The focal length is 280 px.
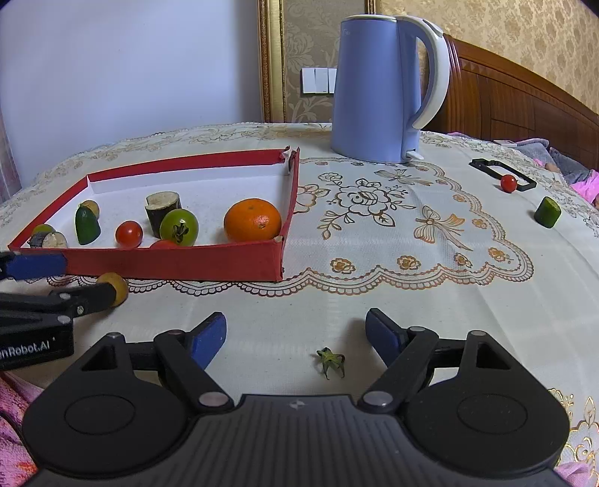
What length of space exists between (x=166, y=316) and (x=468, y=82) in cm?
115.6

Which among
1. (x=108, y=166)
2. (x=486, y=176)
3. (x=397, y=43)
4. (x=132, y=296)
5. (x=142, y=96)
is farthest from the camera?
(x=142, y=96)

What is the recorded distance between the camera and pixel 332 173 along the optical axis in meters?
0.35

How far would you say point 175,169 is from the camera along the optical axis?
32.4 cm

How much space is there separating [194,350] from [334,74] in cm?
92.0

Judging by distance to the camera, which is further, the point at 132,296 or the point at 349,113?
the point at 349,113

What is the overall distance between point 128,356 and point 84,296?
9.5 centimetres

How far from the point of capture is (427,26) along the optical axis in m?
0.24

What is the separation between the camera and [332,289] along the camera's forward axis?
184 millimetres

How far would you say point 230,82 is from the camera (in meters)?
0.82

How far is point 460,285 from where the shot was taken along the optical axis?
17.9 cm

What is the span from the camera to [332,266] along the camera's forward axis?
203 millimetres

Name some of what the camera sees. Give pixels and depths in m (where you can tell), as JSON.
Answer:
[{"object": "bed headboard", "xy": [524, 101]}, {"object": "green tomato stem", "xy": [330, 362], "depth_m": 0.139}, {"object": "blue kettle", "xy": [378, 86], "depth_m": 0.326}, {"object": "cherry tomato", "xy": [508, 182], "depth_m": 0.309}]

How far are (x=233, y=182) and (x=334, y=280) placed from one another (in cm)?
19.3

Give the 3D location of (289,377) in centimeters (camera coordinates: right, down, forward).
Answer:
(-0.4, 6.5, 13.3)

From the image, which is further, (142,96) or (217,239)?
(142,96)

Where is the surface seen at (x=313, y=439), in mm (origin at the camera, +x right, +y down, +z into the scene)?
(3, 36, 44)

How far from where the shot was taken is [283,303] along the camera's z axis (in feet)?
0.58
